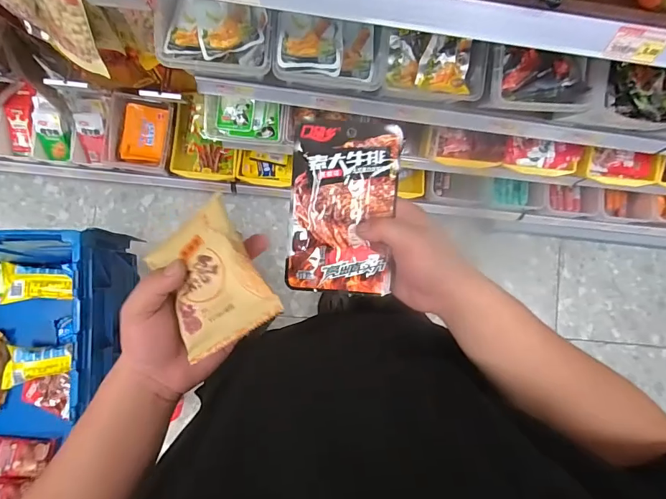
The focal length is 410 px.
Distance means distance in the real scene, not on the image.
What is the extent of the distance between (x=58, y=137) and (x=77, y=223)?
12.59 inches

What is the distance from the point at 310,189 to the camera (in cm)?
37.3

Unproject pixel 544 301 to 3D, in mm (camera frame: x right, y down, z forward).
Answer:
(735, 181, 1435)

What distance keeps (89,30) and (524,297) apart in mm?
1405

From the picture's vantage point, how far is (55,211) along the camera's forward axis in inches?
51.23

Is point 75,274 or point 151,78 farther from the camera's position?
point 151,78

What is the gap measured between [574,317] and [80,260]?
1.508 m

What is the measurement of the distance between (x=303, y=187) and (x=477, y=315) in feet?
0.621

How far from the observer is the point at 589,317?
57.23 inches

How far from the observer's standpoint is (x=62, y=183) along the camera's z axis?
1.315 m

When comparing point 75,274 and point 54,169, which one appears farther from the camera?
point 54,169

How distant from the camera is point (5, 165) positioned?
116.1cm

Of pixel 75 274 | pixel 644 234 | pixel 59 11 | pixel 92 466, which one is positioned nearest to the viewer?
pixel 92 466

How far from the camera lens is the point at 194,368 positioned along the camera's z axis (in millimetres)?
345

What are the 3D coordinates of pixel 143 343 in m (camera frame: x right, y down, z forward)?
(-0.149, 0.074, 0.318)

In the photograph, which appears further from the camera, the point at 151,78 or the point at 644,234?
the point at 644,234

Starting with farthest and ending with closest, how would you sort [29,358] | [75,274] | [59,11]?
[29,358]
[59,11]
[75,274]

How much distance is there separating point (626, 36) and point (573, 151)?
477mm

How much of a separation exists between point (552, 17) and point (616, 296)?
4.281 feet

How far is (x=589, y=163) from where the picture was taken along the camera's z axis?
3.201 feet

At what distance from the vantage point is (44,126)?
3.535 ft

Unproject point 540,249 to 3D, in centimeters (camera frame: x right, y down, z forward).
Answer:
(72.1, -0.1, 143.2)

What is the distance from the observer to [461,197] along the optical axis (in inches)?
50.01
